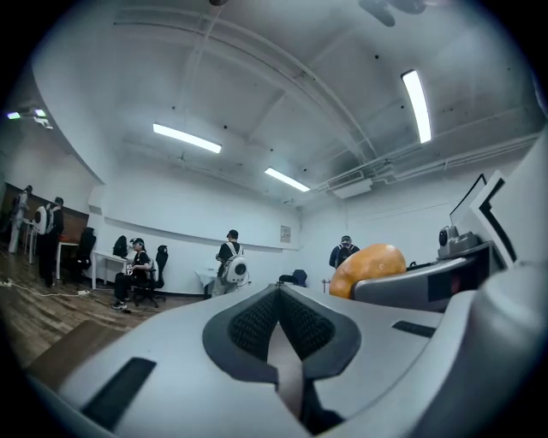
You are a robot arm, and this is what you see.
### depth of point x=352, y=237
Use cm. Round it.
349

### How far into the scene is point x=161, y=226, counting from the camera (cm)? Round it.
261

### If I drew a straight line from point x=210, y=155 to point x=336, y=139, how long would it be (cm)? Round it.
316

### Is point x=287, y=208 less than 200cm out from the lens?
No

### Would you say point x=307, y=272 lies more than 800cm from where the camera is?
No

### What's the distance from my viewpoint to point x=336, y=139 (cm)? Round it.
248

